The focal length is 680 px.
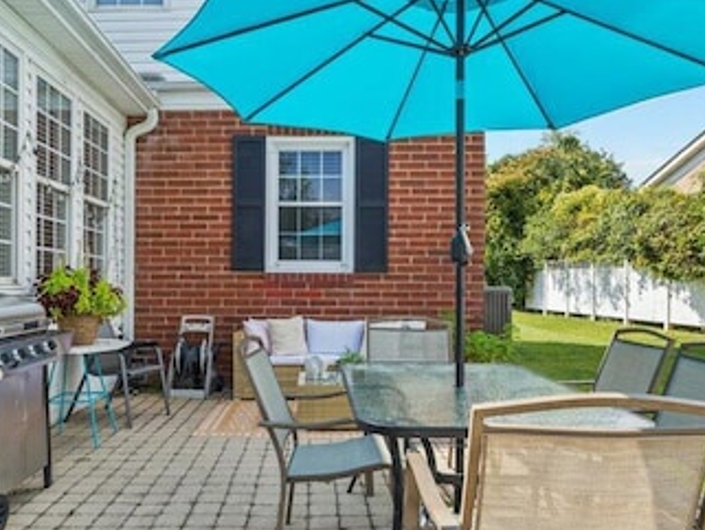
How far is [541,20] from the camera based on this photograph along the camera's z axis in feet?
10.3

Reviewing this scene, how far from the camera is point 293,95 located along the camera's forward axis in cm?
372

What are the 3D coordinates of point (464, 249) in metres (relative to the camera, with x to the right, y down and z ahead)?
(0.46, -0.06, 2.92)

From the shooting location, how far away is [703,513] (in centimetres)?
161

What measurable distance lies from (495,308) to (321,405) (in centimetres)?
350

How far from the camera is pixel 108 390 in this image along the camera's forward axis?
5.36 m

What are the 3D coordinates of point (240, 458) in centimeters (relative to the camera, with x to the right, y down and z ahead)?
(-77, 132, 454)

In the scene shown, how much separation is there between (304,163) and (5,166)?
332cm

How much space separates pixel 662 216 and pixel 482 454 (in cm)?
1360

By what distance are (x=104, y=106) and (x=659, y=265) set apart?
11.3m

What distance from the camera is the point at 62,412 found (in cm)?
527

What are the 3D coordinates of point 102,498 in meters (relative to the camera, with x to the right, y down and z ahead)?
(-1.40, 1.31, 3.64)

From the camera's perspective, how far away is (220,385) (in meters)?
7.11

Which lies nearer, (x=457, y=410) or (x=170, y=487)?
(x=457, y=410)

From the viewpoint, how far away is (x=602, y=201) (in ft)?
67.3

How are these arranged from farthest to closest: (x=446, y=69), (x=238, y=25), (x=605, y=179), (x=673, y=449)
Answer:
(x=605, y=179), (x=446, y=69), (x=238, y=25), (x=673, y=449)

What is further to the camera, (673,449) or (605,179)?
(605,179)

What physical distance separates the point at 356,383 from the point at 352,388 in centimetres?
15

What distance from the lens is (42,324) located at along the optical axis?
3930 mm

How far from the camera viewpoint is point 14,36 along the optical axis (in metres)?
4.61

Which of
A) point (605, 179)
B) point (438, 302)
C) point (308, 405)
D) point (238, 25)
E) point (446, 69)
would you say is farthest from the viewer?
point (605, 179)

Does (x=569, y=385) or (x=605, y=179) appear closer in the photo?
(x=569, y=385)

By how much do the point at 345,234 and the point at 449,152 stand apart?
1350 mm
